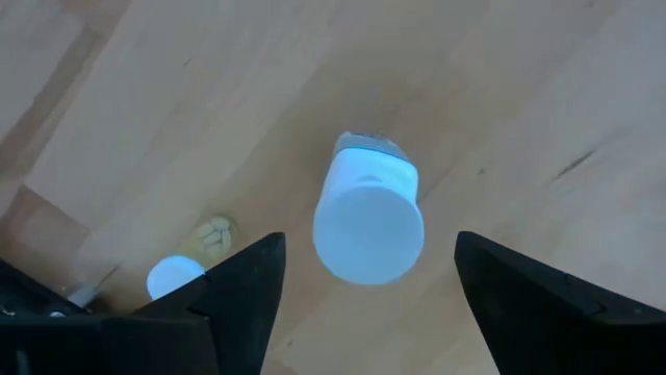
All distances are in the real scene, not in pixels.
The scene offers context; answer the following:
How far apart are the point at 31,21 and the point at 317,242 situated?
194mm

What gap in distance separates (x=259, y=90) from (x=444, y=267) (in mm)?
157

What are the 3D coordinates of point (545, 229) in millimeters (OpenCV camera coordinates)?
(130, 24, 206)

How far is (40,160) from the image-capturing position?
200 millimetres

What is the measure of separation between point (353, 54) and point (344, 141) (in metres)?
0.05

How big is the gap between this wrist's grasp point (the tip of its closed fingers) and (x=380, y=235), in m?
0.01

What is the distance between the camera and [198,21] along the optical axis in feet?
0.57

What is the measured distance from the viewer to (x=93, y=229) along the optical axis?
0.701 ft

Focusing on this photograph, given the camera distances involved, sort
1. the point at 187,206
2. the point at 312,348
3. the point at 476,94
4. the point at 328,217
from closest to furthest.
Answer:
the point at 328,217 < the point at 476,94 < the point at 187,206 < the point at 312,348

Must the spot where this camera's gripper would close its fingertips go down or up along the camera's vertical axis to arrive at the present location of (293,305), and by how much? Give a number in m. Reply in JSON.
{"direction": "down", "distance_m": 0.060}

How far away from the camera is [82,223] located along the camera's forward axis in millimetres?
213

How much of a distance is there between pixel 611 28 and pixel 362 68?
127 millimetres

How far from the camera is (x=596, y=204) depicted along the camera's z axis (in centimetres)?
20.0

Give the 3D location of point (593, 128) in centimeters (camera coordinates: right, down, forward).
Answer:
(14.4, -3.4, 18.6)

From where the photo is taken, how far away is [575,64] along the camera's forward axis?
0.574 ft

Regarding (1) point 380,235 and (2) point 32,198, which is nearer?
(1) point 380,235

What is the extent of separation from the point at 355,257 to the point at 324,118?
0.09 m

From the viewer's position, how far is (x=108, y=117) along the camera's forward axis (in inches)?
7.49

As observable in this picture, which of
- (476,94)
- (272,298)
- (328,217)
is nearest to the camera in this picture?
(272,298)

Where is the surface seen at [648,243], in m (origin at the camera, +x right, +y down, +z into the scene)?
(0.194, 0.033, 0.207)

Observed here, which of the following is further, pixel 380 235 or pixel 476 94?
pixel 476 94

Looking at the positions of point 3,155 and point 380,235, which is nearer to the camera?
point 380,235

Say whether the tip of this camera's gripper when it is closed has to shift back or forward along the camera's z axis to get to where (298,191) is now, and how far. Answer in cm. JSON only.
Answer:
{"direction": "forward", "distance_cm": 9.3}

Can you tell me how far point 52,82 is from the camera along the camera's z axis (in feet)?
0.60

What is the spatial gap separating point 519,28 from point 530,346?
6.40 inches

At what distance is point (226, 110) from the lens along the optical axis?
7.40 inches

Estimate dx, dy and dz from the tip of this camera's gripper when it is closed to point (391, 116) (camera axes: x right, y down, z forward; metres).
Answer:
(0.021, -0.060, 0.077)
